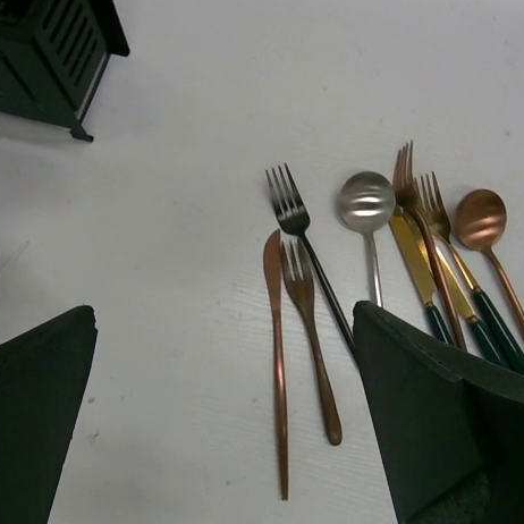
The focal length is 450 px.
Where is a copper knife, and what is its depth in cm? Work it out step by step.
Position in the image: (275, 354)
Edge pixels: (271, 234), (285, 499)
Span in pixels = sqrt((285 - 271)**2 + (499 - 234)**2) = 265 px
Real span ~ 20.8 cm
Depth = focal length * real span / span in pixels = 450 * 20.8 / 265 = 35.3 cm
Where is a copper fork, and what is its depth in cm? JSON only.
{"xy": [311, 331], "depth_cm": 36.2}
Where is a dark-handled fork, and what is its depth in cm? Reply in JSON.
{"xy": [299, 224], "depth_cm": 38.8}
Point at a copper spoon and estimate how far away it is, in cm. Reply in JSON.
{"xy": [481, 218], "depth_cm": 37.0}
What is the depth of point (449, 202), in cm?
39.7
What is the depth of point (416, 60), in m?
0.44
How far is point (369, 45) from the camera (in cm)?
44.5
